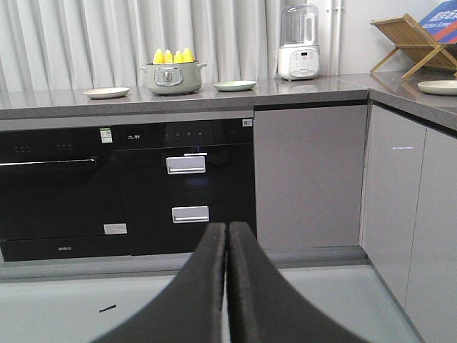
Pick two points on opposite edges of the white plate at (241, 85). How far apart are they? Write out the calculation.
Physical size: about 17.8 cm
Opposite edges: (216, 87), (255, 84)
Size in pixels = sqrt((255 - 216)^2 + (87 - 84)^2) = 39 px
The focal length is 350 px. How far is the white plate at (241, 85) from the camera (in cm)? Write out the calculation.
Depth = focal length * physical size / size in pixels = 350 * 17.8 / 39 = 159.7 cm
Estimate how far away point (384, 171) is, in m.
1.323
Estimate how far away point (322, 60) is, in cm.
198.0
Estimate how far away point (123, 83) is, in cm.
202.6
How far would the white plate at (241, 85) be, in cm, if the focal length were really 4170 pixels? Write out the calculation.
Depth = focal length * physical size / size in pixels = 4170 * 17.8 / 39 = 1903.2 cm
